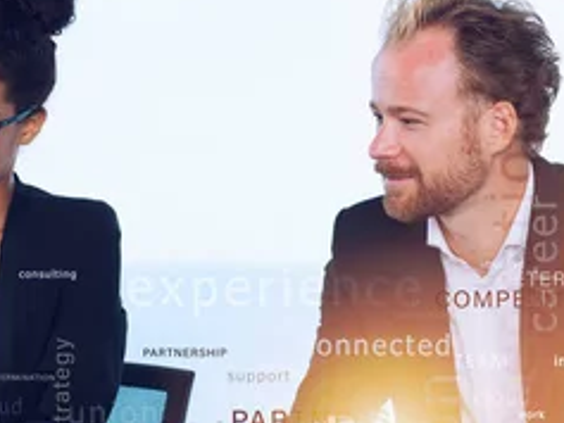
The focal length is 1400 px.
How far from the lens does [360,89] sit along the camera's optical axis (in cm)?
227

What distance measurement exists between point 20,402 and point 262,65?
0.69 metres

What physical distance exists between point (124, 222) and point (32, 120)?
0.24 meters

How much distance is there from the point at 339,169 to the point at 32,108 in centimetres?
53

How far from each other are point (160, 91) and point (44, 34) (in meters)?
0.23

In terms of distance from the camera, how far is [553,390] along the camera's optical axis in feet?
7.25

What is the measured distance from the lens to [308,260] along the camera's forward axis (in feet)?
7.50

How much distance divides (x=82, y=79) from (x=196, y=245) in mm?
347

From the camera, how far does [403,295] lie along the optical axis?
229 centimetres

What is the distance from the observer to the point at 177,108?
2307mm

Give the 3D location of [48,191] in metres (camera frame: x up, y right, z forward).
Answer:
(0.03, -0.39, 2.40)

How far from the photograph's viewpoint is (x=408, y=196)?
231cm

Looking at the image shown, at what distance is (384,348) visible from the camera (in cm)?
227

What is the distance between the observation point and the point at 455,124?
7.62ft

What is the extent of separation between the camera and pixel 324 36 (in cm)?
228

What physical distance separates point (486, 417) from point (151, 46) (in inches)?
32.3

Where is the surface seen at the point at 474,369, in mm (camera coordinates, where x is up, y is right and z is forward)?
(-254, 309, 2247)

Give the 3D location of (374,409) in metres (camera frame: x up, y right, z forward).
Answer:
(-0.32, 0.15, 2.24)
